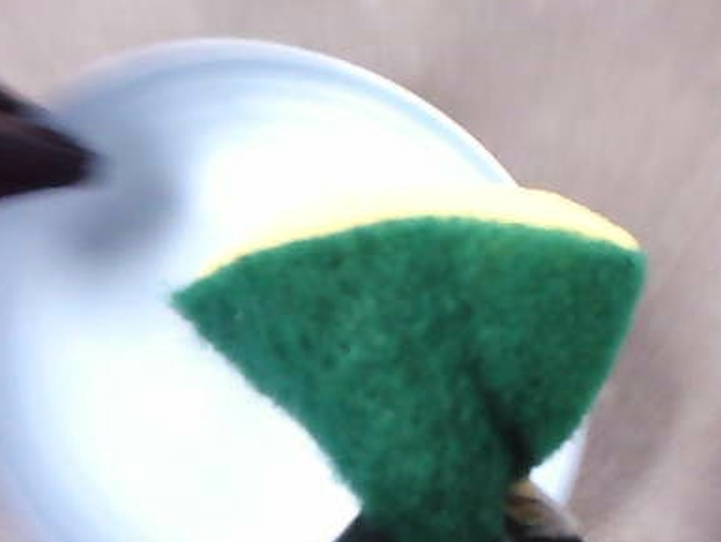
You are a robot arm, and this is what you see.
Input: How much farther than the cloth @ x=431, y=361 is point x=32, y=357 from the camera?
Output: Point x=32, y=357 sits deeper in the scene than the cloth @ x=431, y=361, by 26.5 cm.
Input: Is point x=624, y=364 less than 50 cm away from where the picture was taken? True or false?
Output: True
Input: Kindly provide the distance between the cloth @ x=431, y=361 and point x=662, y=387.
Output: distance from the cloth @ x=431, y=361 to point x=662, y=387 is roughly 29.3 cm
